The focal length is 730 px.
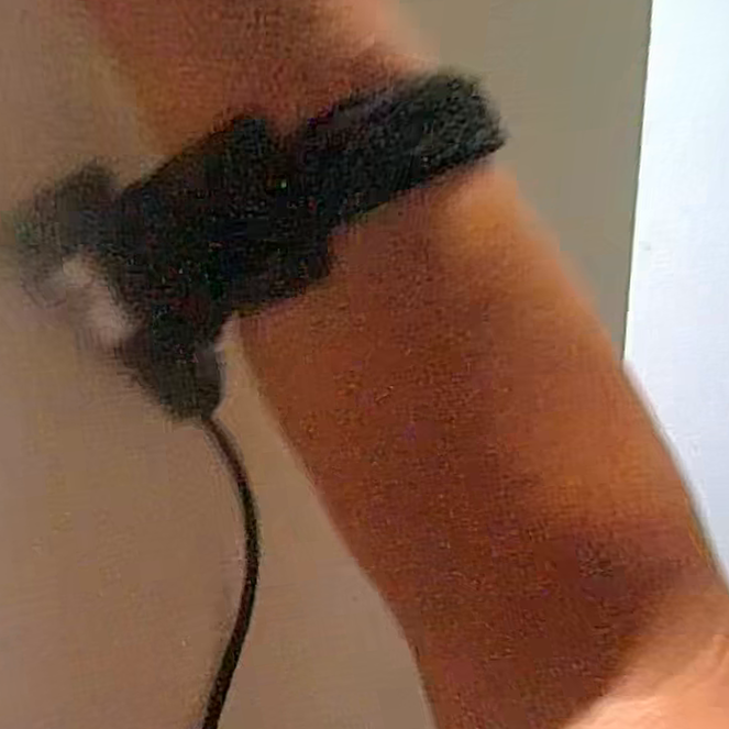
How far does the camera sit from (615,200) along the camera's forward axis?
51.6 cm

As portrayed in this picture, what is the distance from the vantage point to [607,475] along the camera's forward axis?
0.174 meters

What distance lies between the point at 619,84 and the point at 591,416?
0.410m

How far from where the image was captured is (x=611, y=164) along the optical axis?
0.519 meters

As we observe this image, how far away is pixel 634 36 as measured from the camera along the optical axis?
0.518 meters

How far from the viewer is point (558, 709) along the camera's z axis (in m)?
0.163

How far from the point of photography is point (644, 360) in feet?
5.918

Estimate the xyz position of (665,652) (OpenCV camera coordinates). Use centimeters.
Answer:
(6.7, 6.4, 15.8)

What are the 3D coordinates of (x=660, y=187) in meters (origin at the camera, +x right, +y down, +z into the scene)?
(0.681, -0.394, 1.815)

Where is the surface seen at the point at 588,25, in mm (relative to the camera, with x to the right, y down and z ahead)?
(149, -222, 540)

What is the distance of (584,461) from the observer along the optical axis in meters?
0.176

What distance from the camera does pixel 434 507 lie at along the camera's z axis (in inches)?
7.33

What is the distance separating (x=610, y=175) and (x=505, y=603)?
0.409 metres

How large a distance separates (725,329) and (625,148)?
4.011ft

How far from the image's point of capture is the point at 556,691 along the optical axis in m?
0.164
